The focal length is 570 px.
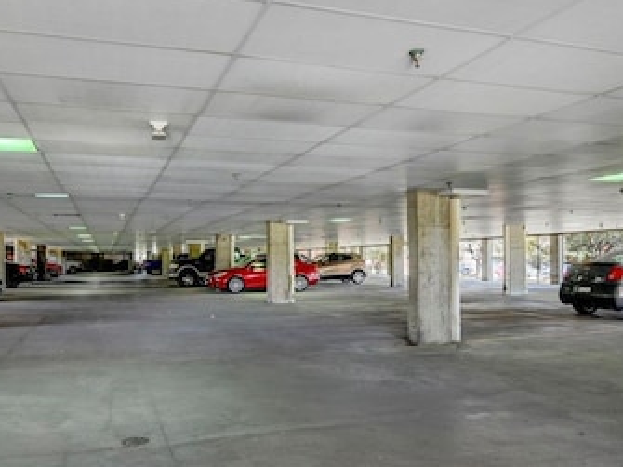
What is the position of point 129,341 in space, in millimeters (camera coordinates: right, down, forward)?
(-3098, 1840, 9553)

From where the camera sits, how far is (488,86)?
485cm

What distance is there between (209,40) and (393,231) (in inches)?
890

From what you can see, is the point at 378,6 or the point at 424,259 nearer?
the point at 378,6

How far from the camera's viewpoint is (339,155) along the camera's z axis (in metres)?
7.88

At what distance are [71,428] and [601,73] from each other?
516 cm

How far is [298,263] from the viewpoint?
83.9ft

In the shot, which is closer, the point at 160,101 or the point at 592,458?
the point at 592,458

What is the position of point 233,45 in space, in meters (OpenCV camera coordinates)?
(-0.53, -1.27, 3.90)

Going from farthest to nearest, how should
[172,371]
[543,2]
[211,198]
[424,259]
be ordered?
[211,198], [424,259], [172,371], [543,2]

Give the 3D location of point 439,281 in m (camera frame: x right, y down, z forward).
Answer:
(2.27, 0.87, 10.08)

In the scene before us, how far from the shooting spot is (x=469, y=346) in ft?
30.3

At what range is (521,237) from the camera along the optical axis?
22247 millimetres

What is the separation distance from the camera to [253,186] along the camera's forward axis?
1107 cm

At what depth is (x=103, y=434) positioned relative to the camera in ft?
14.8

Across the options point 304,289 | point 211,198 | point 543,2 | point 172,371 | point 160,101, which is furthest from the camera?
point 304,289

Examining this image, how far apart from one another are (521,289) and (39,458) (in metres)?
20.1

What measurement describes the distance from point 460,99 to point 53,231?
896 inches

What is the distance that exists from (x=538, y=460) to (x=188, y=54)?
3.77 meters

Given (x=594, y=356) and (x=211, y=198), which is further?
(x=211, y=198)

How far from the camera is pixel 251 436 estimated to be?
4.46 metres

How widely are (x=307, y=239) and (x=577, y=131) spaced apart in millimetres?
25235

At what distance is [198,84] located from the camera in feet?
15.5
